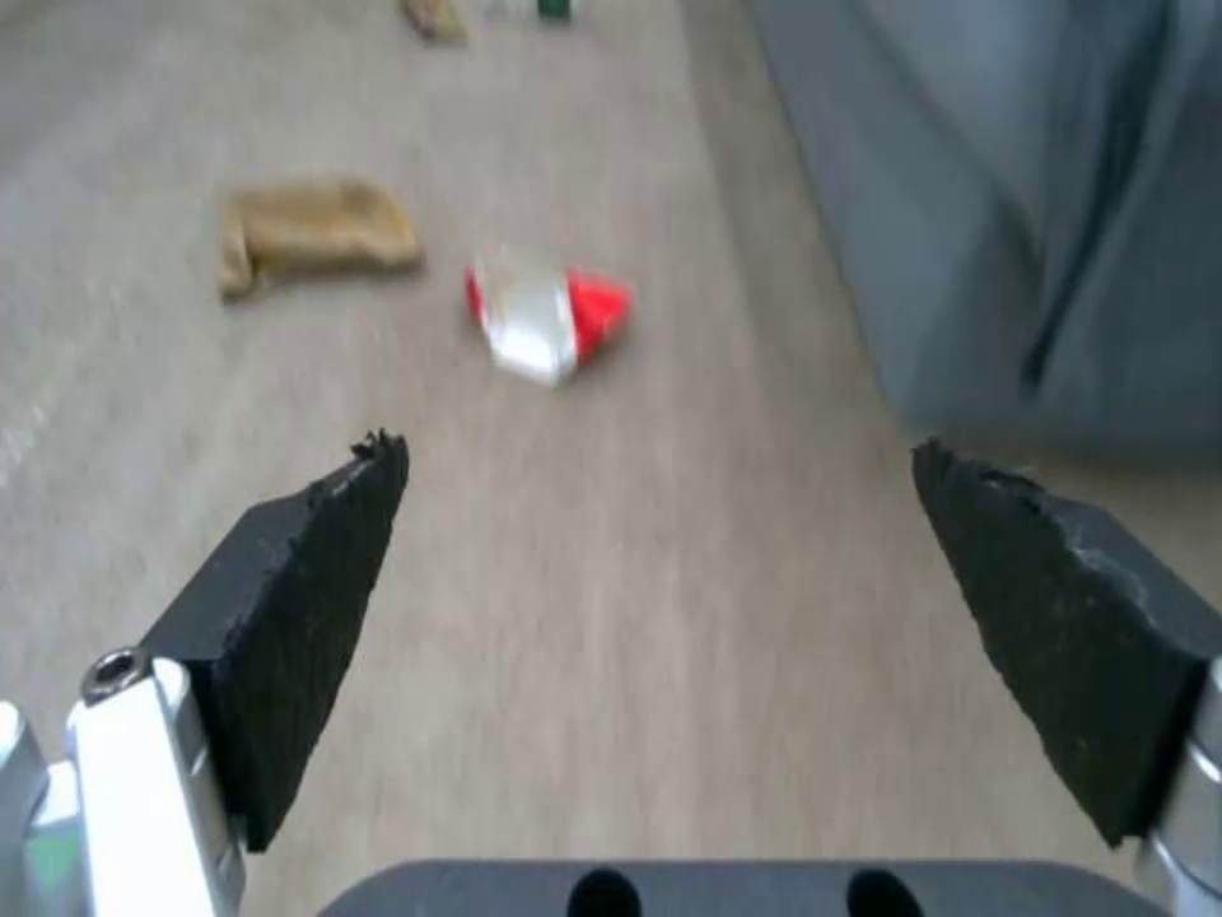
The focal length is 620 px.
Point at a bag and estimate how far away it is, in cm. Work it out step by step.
Position in the image: (312, 229)
Opposite edges: (221, 245), (405, 213)
Apparent size = √((405 - 221)² + (245 - 213)²) = 187 px
Real size ≈ 16.3 cm
Depth = focal length · real size / apparent size = 620 · 16.3 / 187 = 54.0 cm
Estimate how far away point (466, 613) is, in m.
0.417
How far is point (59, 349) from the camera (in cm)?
51.6
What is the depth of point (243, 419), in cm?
49.3
